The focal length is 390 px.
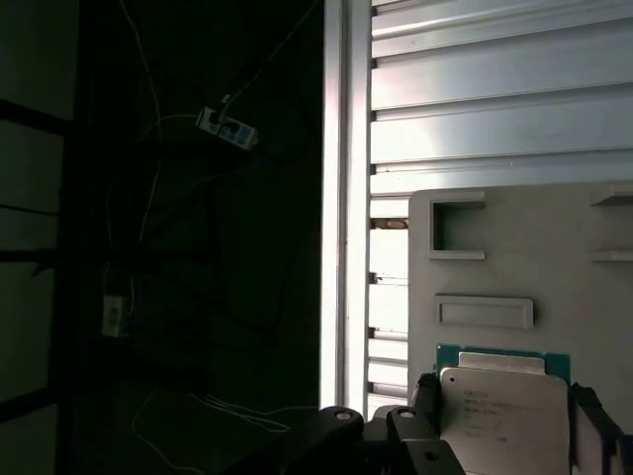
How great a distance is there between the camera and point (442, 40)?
268 mm

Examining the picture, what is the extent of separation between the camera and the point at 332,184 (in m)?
0.277

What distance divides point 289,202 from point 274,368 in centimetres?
47.8

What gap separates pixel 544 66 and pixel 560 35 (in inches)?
0.82

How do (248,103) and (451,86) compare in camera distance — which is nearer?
(451,86)

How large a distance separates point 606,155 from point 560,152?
24 mm

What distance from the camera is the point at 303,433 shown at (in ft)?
0.351

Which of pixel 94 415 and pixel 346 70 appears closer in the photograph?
pixel 346 70

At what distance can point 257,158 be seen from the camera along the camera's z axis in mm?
1182

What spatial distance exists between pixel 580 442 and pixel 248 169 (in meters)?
1.147

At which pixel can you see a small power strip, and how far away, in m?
(226, 128), 1.219 m

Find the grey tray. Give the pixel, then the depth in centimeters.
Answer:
[554,248], 17.1 centimeters

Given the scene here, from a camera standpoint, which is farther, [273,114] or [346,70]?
[273,114]

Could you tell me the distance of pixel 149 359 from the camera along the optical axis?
4.257ft

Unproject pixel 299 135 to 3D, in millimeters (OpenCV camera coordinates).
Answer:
(-44, -317, 1129)

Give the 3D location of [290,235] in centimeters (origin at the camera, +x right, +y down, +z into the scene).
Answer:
(-6.9, -2.9, 112.3)

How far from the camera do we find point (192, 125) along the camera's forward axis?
127.1cm

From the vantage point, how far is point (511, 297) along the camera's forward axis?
17.4 centimetres

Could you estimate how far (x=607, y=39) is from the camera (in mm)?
232
